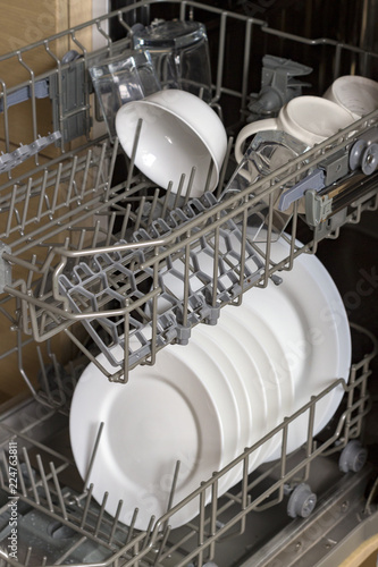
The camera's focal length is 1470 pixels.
Input: How far off is the clear glass cup near column 123, row 82 from the white plate near column 313, row 339, in m? Round it. Just the number.
Output: 0.4
Input: Quick check: the clear glass cup near column 123, row 82 wider than 0.052 meters?
Output: Yes
Input: Whats the length of the stack of white plates
(Unit: m) Round it. Just the number.
Output: 0.3
Input: What is the distance between the camera and the clear glass cup near column 123, row 82, in m? Round it. Just the number.
Output: 1.6
